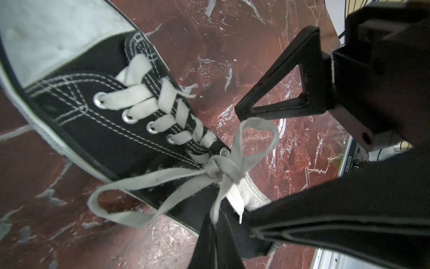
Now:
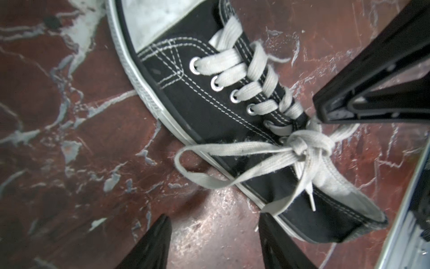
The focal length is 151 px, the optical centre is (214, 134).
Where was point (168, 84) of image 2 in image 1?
[68, 120]
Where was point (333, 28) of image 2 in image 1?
[263, 57]
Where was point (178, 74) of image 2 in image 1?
[80, 109]
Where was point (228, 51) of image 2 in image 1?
[136, 87]
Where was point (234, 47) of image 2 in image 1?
[142, 82]
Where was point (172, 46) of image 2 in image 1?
[69, 82]
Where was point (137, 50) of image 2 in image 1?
[24, 86]
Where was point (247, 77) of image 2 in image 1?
[160, 110]
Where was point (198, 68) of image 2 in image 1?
[105, 103]
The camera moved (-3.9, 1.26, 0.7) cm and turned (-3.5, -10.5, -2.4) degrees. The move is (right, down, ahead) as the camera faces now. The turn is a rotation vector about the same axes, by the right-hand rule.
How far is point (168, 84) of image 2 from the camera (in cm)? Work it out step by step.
Match in image 1: (68, 120)
Lens distortion: small
Corrected for the turn = (68, 120) rotated by (3.5, 10.5, 2.4) degrees = (114, 108)
Disparity in x = 114 - 168 = -54 px
Pixels from centre = 114 - 214 = -100 px
Depth = (focal length * move right - pixels from centre * move ahead) / disparity = (151 * (-3.9) - (-100) * 0.7) / (-54) = (-588.9 - (-70)) / (-54) = -518.9 / (-54) = 9.6 cm
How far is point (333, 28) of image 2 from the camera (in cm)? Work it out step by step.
Match in image 1: (263, 57)
Lens distortion: small, but non-square pixels can throw off triangulation
Estimated depth ≈ 20.0 cm
